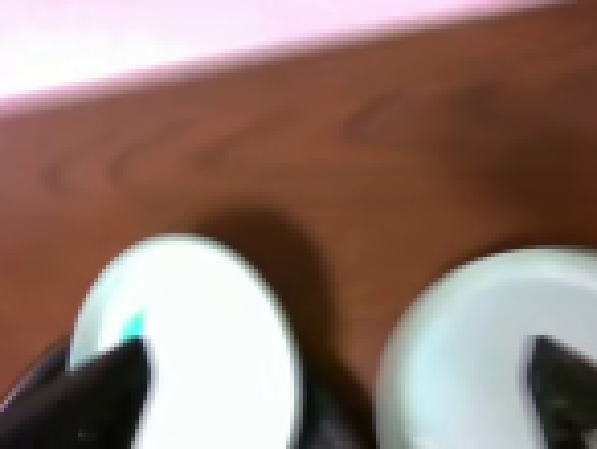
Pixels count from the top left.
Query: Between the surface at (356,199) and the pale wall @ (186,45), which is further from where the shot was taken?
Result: the pale wall @ (186,45)
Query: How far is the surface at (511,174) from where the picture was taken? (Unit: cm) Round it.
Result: 26 centimetres
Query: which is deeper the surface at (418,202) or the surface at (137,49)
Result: the surface at (137,49)
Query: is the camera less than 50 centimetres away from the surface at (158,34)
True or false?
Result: true
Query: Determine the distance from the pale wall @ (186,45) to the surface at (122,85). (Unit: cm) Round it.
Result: 11 centimetres
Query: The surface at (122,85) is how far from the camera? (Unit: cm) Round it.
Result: 43 centimetres
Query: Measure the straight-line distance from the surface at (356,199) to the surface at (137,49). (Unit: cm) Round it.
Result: 25 centimetres
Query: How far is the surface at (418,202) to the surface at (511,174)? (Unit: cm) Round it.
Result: 6 centimetres
